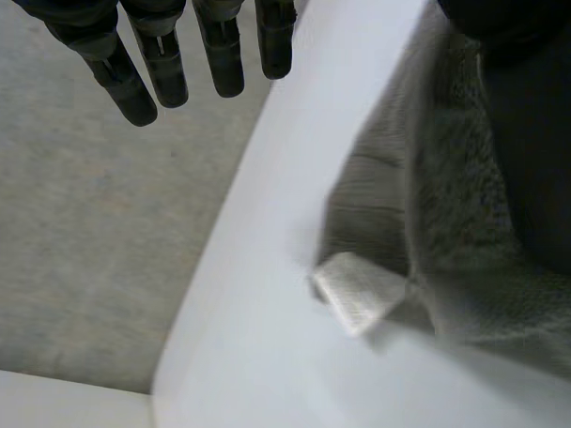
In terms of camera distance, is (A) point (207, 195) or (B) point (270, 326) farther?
(A) point (207, 195)

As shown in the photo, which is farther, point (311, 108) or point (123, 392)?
point (123, 392)

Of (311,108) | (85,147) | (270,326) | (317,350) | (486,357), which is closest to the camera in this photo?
(486,357)

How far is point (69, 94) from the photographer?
1.617 feet

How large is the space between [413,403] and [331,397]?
0.059 meters

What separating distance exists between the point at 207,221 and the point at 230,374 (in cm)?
29.4

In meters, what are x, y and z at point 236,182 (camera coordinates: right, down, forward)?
(-0.076, -0.049, 0.573)

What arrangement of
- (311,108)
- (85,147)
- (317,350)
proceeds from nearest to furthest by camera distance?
(317,350), (311,108), (85,147)

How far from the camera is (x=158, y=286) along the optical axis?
0.565m

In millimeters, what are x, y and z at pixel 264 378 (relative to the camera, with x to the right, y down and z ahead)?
(-16, 127, 282)

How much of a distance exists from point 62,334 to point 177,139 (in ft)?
1.067

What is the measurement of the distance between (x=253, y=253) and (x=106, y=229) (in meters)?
0.259

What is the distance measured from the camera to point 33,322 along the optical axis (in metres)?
0.503

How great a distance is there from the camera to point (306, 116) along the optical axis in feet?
1.371

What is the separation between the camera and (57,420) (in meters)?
0.434

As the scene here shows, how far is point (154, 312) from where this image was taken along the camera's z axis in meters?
0.566

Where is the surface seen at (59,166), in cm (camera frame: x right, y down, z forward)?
(-30.6, -6.4, 49.7)

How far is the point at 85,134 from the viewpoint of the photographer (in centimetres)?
50.5

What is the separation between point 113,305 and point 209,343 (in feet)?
0.716

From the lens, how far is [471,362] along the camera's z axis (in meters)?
0.147

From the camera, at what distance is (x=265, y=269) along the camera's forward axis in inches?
13.97

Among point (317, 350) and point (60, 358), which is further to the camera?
point (60, 358)

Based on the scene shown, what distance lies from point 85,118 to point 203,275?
0.889 feet
